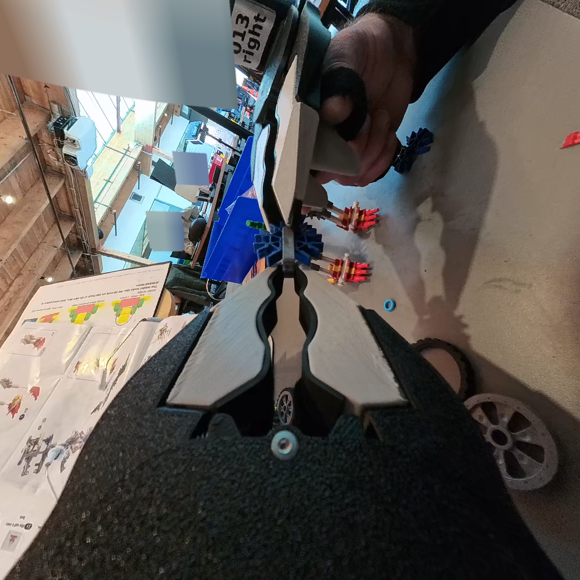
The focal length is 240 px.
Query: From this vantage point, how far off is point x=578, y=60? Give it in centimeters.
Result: Point x=578, y=60 sits about 13.4 cm away.
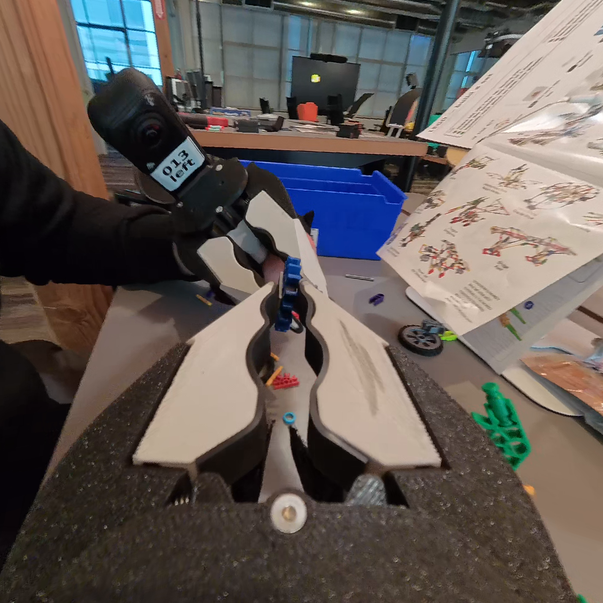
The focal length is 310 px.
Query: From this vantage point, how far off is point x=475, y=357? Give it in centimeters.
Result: Point x=475, y=357 sits about 31.8 cm away.
